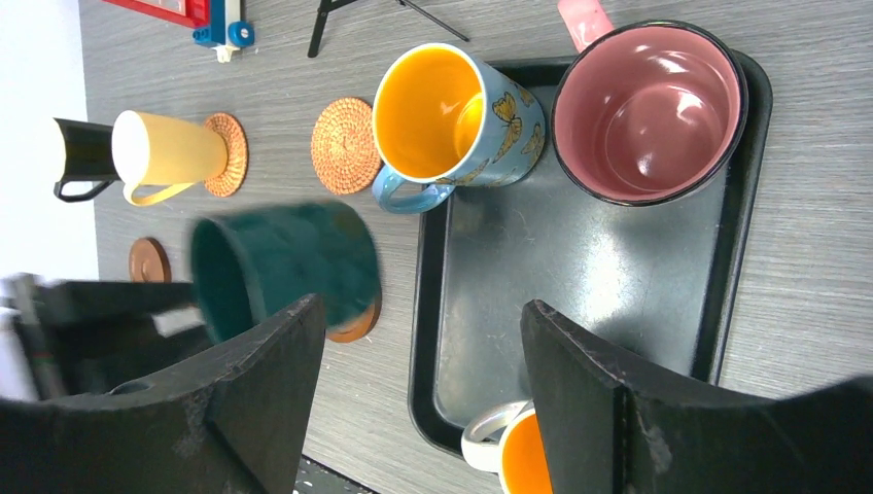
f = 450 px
How far forward along the gripper's axis does the woven round coaster at (x=347, y=162) sit relative to the gripper's fingertips, in cm? Round it. Just the number. Answer: 29
How much further along its pointing direction must the tool tip go to reach the level of the pink mug at (x=650, y=108), in cm? Round it. Just the number. Answer: 19
I need to center on the dark green mug at (x=274, y=252). Shift left or right? Answer: left
Give the horizontal offset in the image from the fingertips to the woven round coaster at (x=347, y=162). (Unit: cm) Round it. Just the number. Count right as positive. Answer: -8
Which direction and how far sideways to align the fingertips with the pink mug at (x=650, y=108), in cm? Round it. Just the number. Count right as positive. Answer: 16
Follow the gripper's pointing line: does it get within 3.5 centimeters of the light-blue mug at (x=459, y=120)? Answer: no
